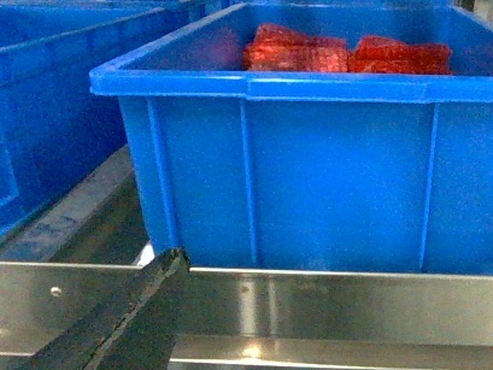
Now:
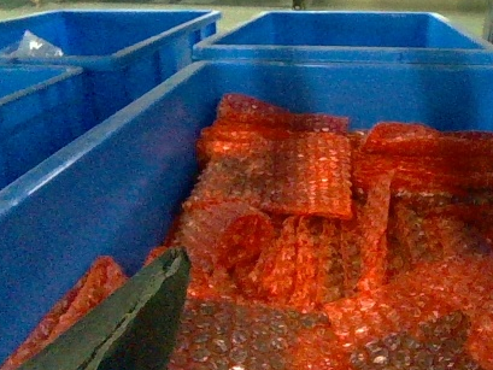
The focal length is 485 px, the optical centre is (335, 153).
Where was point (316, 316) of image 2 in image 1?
hidden
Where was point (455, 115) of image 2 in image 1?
[420, 41]
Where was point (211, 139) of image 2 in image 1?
[253, 50]
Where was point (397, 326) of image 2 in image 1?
hidden
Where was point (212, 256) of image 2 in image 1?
hidden
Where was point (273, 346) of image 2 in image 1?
hidden
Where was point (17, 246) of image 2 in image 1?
[177, 58]
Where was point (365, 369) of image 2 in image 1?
hidden
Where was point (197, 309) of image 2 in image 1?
hidden
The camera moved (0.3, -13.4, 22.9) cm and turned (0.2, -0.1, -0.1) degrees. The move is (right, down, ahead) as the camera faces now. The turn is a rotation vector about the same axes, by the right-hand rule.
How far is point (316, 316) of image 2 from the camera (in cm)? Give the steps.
Same point in image 1: hidden, so can't triangulate
Depth ~ 27.3 cm
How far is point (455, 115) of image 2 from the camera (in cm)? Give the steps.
Same point in image 1: (420, 41)
Lens distortion: small
With the camera's turn undone = (420, 41) rotated by (-0.2, 0.1, 0.1) degrees = (421, 43)
Disparity in y = 43 - 115 = -72 px
Pixels from centre = 43 - 153 = -110 px
Depth = (focal length * move down - pixels from centre * move ahead) / disparity = (485 * (-13.4) - (-110) * 22.9) / (-72) = (-6499 - (-2519)) / (-72) = -3980 / (-72) = 55.3 cm
